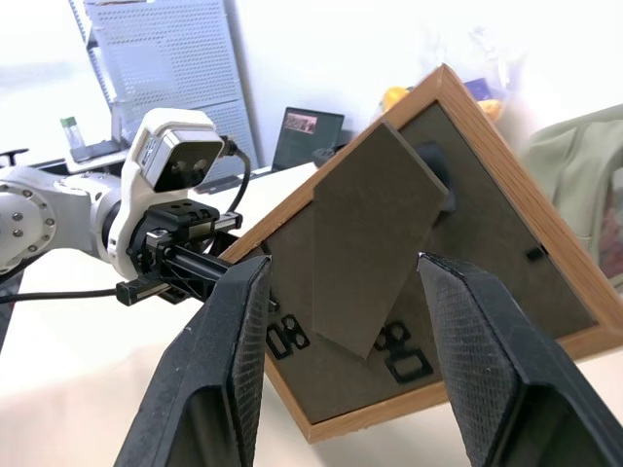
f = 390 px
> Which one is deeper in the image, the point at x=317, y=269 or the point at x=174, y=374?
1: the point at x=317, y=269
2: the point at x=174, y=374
1
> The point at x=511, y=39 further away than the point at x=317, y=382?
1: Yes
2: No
1
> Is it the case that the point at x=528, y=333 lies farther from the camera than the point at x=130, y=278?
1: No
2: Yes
1
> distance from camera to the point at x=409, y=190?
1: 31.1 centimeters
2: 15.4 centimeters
2
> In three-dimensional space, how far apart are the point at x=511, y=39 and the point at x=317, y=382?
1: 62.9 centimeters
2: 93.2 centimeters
1
